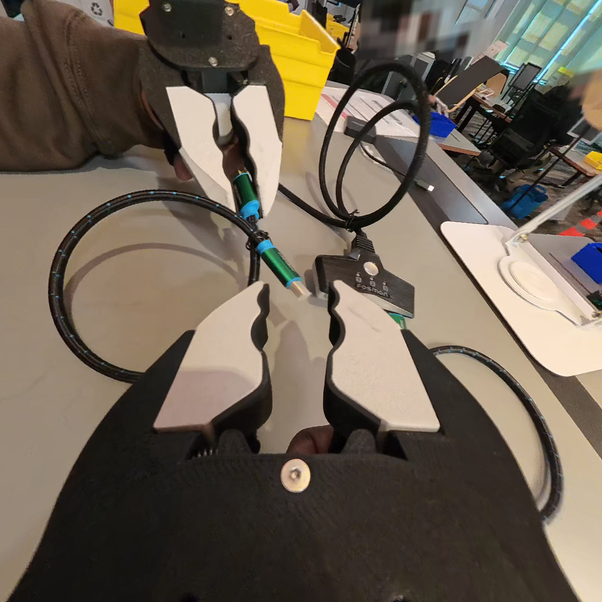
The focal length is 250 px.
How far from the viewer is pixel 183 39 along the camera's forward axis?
0.541 feet

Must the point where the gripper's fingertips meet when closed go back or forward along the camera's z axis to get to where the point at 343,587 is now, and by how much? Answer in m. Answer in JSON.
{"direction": "back", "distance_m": 0.107}

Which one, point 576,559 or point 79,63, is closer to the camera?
point 576,559

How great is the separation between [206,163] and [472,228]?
37.8 centimetres

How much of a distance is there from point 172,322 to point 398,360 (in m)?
0.161

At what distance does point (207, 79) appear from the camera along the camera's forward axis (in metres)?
0.176

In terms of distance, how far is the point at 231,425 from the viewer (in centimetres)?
6.7

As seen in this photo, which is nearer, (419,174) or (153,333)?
(153,333)

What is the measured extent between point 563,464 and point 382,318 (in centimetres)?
23.0

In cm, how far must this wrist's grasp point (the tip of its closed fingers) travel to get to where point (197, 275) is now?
10.9

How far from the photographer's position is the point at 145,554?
40mm

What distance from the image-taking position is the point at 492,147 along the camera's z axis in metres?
3.192

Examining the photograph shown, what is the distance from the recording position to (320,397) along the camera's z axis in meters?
0.179

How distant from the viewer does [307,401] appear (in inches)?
6.87

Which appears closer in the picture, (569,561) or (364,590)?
(364,590)

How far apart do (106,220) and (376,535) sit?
0.277 metres

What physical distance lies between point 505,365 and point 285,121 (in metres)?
0.465

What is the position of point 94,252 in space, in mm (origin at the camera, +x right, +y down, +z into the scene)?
(-162, -38, 198)

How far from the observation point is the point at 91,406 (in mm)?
143

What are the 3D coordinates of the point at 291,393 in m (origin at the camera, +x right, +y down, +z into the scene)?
(-0.006, 0.064, 0.175)

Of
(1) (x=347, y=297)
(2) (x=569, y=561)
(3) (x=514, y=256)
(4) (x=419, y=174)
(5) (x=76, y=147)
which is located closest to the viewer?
(1) (x=347, y=297)

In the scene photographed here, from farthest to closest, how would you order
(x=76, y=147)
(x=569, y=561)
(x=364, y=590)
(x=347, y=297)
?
(x=76, y=147), (x=569, y=561), (x=347, y=297), (x=364, y=590)

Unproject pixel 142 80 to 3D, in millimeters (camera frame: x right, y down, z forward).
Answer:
(-100, -140, 160)

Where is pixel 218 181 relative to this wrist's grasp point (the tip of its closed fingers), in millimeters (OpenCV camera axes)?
(-54, -71, 23)

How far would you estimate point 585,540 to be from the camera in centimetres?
16.8

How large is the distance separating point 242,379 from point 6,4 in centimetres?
211.1

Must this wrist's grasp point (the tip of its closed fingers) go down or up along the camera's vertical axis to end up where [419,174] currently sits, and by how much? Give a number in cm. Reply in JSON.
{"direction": "up", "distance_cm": 21.4}
